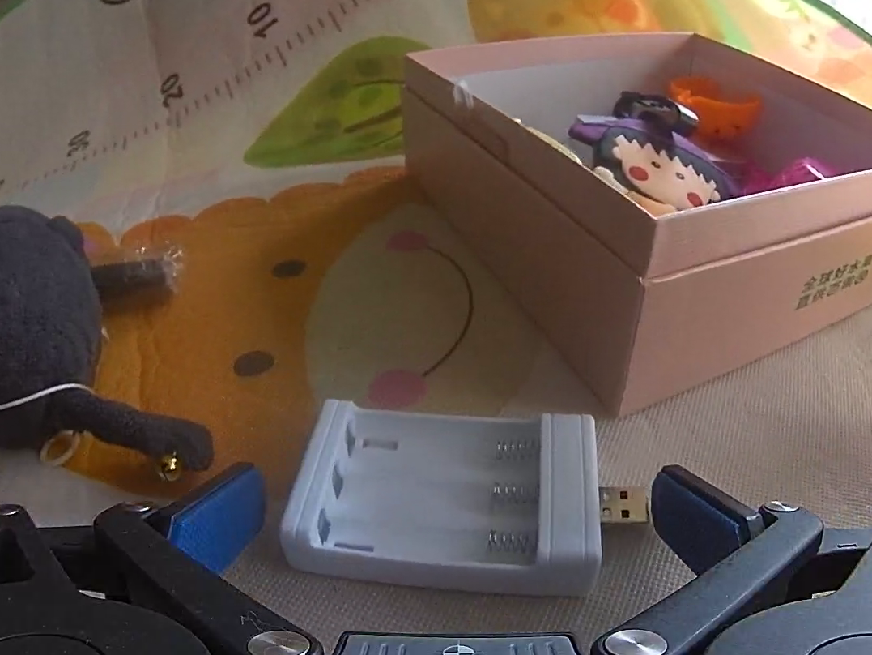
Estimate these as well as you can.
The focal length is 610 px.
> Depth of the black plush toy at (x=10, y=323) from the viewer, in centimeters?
14.8 centimeters
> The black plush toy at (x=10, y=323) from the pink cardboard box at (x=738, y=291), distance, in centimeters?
21.8 centimeters
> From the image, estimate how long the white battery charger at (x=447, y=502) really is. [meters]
0.076 meters
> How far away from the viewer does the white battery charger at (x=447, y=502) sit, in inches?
5.9 inches
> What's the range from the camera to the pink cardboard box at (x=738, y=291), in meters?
0.164 meters
